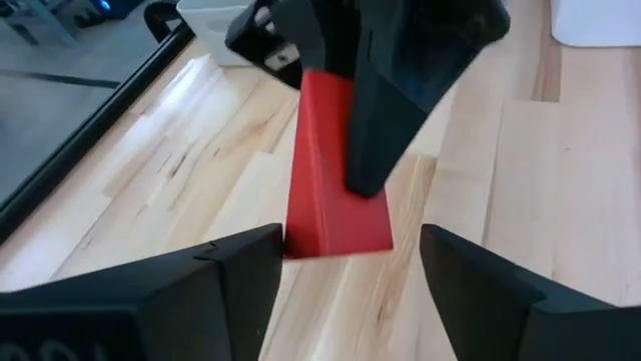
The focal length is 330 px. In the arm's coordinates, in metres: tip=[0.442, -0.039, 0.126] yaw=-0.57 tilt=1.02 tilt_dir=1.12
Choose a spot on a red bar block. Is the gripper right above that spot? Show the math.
Red bar block: pixel (337, 225)
Going straight down, the gripper lands at: (353, 240)
Offset right in the picture ≈ -0.003 m
Offset up in the picture ≈ -0.004 m
Picture right, in the arm's axes = (cos(yaw), sin(yaw)) = (cos(-0.57), sin(-0.57)) = (0.842, -0.540)
Picture up, in the arm's axes = (-sin(yaw), cos(yaw)) = (0.540, 0.842)
Move = offset right · picture right + offset up · picture up = -0.003 · (0.842, -0.540) + (-0.004) · (0.540, 0.842) = (-0.005, -0.002) m
New position = tip + move = (0.442, -0.039) + (-0.005, -0.002) = (0.437, -0.041) m
Length of the move = √((-0.005)² + (-0.002)²) = 0.005 m
Lined up (within 0.02 m)? 0.005 < 0.02, so yes
